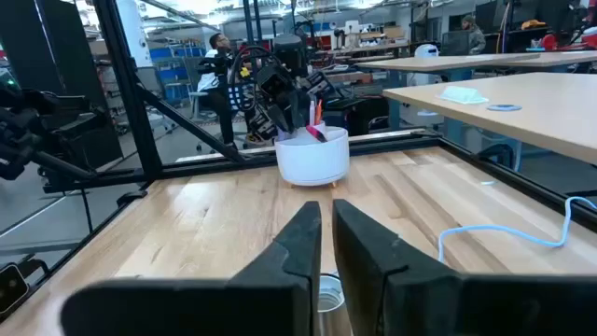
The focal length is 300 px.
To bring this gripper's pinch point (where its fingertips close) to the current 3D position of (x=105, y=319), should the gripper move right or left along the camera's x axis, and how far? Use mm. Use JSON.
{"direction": "left", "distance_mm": 34}

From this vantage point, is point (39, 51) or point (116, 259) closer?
point (116, 259)

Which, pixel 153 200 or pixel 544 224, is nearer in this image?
pixel 544 224

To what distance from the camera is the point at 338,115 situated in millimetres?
2400

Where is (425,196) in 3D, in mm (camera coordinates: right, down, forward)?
(217, 46, 517)

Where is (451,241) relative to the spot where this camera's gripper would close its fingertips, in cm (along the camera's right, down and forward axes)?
(19.1, 7.6, 28.6)

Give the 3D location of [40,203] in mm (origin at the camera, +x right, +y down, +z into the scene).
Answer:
(-2517, 341, 2958)

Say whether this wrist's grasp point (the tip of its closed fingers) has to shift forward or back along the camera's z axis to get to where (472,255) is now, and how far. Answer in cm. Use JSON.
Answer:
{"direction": "forward", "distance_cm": 25.6}

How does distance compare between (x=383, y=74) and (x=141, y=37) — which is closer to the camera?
(x=383, y=74)

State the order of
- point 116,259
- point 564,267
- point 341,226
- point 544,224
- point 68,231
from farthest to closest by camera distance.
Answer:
point 68,231 → point 116,259 → point 544,224 → point 564,267 → point 341,226

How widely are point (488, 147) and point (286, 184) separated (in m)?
0.449

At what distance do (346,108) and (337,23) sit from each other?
224.4 cm

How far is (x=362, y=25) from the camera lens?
412.8 centimetres

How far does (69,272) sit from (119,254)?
6.5 centimetres

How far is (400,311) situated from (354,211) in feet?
0.140

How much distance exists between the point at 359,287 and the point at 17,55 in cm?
333.5

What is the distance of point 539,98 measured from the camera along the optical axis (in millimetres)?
838

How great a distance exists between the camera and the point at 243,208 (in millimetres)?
557

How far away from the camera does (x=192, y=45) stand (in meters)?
4.090

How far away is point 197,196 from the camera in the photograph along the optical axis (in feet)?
2.084

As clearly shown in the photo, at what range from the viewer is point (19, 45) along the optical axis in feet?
7.884

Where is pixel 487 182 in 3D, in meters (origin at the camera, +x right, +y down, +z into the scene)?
(0.337, 0.024, 0.538)

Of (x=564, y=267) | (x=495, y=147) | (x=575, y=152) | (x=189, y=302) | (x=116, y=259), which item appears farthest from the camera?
(x=495, y=147)

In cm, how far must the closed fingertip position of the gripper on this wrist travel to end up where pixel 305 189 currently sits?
49.8

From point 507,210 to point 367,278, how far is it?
47.8 cm

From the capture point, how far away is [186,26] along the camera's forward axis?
4.047 meters

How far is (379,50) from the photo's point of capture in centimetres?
367.3
